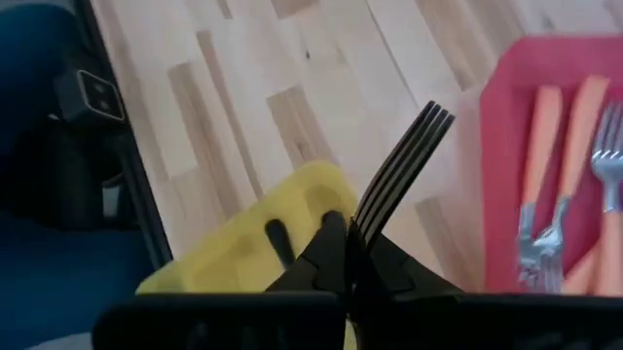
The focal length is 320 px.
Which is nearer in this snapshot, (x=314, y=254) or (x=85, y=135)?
(x=314, y=254)

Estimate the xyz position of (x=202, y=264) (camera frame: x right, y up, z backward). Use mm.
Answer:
(-107, -84, -300)

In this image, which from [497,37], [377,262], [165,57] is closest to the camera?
[377,262]

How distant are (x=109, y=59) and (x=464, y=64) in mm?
370

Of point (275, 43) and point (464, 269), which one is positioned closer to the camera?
point (464, 269)

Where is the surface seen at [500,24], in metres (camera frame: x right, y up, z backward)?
(0.179, 0.147, -0.303)

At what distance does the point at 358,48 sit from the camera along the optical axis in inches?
12.36

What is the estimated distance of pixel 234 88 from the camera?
12.66 inches

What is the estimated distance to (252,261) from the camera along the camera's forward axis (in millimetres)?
295

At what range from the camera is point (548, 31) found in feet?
0.98

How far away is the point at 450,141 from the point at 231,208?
0.22 m

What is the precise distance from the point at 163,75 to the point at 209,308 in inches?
13.92

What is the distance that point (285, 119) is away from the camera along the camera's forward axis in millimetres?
312

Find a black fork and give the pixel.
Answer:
[404, 159]

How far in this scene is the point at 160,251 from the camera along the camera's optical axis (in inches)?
12.08

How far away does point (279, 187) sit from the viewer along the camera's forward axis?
0.998 feet

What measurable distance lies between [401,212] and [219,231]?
0.17m

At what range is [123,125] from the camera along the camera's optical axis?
324 mm

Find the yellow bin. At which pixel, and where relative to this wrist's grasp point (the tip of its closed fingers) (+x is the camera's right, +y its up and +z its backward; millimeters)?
[224, 250], offset (-97, -52, -191)
